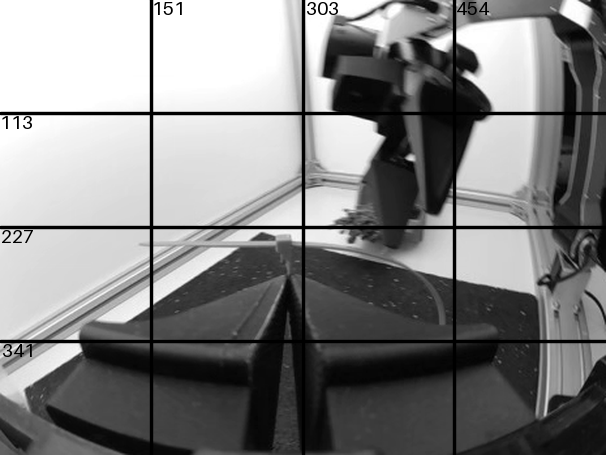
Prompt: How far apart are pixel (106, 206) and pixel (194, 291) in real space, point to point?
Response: 23.9 cm.

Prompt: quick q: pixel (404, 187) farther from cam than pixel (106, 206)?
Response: No.

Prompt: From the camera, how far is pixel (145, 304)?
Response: 48.5 cm.

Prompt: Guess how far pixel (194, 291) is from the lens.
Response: 49.9 cm.

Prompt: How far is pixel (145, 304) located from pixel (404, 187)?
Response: 49.1 cm.

